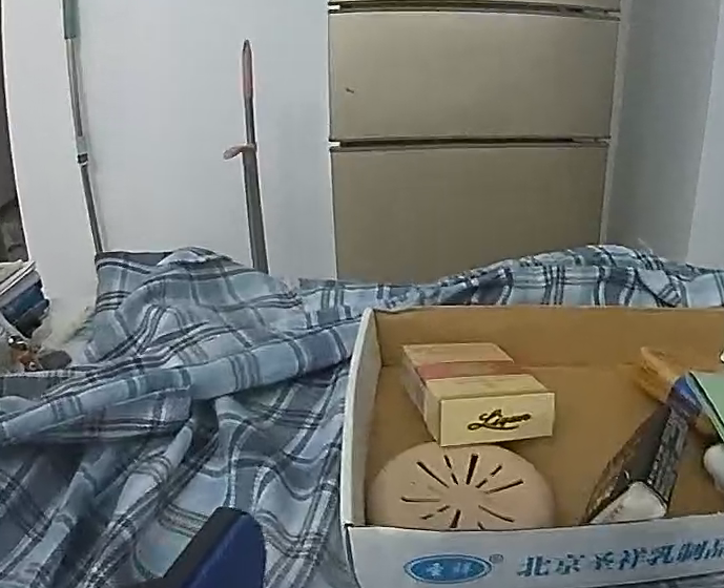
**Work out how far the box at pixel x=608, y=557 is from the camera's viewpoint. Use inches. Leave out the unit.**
8.6

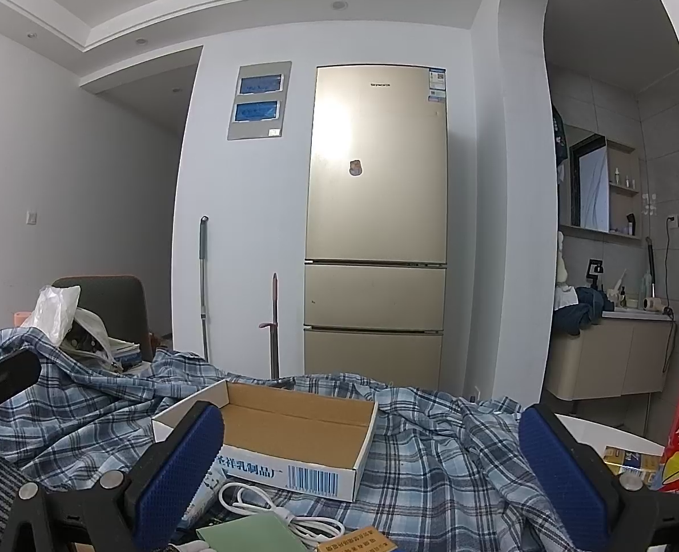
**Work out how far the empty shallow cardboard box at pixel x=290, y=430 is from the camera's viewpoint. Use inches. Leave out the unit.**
17.5

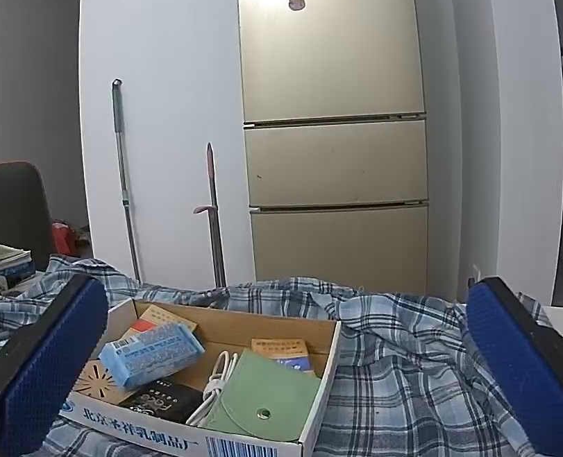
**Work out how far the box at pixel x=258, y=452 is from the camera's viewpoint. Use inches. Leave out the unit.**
10.1

